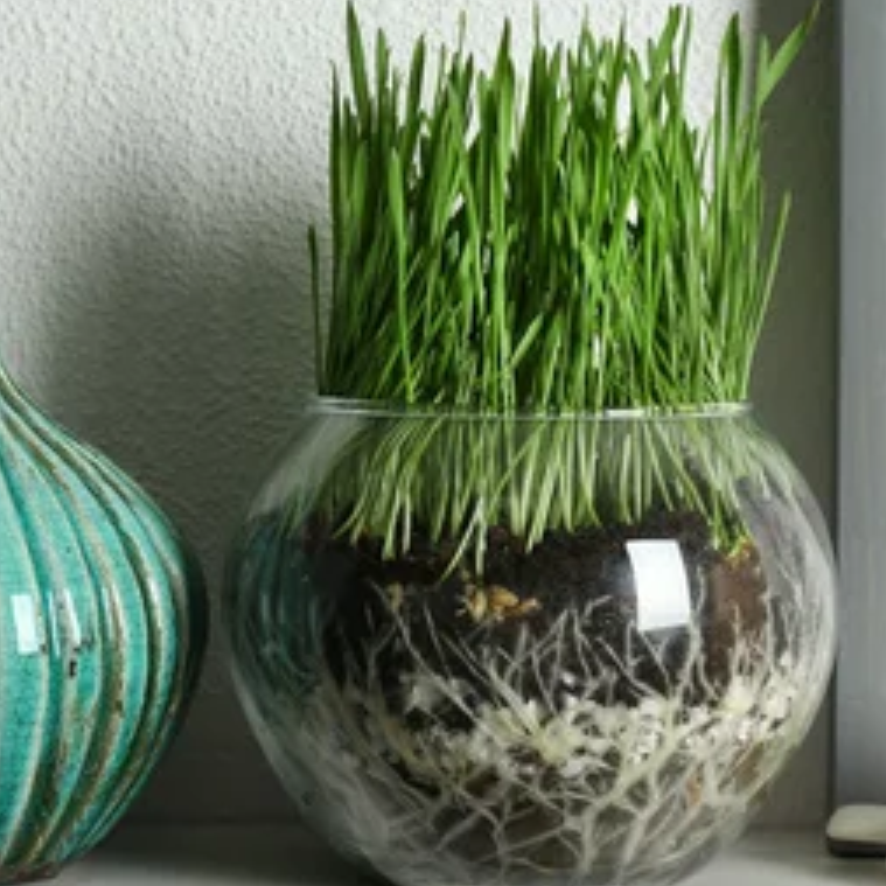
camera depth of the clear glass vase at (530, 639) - 85.9cm
